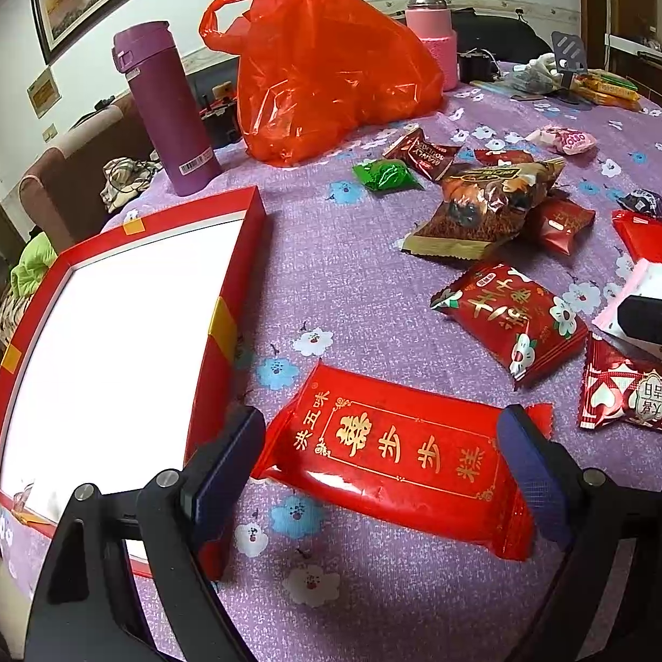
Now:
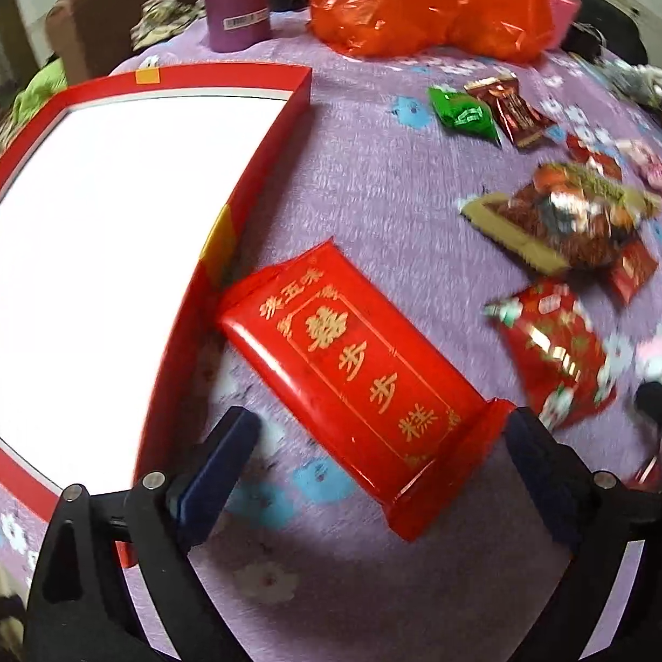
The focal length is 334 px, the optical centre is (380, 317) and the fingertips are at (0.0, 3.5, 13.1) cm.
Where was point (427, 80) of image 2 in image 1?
[351, 161]
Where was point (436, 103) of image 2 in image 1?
[359, 176]
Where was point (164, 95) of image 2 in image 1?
[151, 240]
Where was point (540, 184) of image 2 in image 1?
[446, 196]
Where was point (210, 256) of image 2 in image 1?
[217, 332]
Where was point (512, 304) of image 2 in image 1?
[455, 292]
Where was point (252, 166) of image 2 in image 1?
[231, 271]
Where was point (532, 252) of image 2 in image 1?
[460, 249]
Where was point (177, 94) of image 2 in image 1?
[161, 237]
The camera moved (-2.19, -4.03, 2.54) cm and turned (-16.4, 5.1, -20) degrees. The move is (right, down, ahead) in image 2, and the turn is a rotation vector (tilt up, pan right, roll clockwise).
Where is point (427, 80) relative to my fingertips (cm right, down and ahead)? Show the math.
In image 1: (351, 161)
Lens distortion: too large to triangulate
Depth ≈ 20.3 cm
Right of the camera ≈ 3.5 cm
Down from the camera ≈ -17.9 cm
Offset = (right, down, depth) − fingertips = (3.5, -17.9, 20.3) − (0.0, 3.5, 13.1) = (3.5, -21.4, 7.2) cm
Would closing now pinch that exact spot? no
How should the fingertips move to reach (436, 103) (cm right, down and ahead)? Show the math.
In image 1: (359, 176)
Lens distortion: too large to triangulate
Depth ≈ 18.2 cm
Right of the camera ≈ 3.6 cm
Down from the camera ≈ -13.9 cm
Offset = (right, down, depth) − fingertips = (3.6, -13.9, 18.2) − (0.0, 3.5, 13.1) = (3.6, -17.4, 5.1) cm
Would closing now pinch that exact spot? no
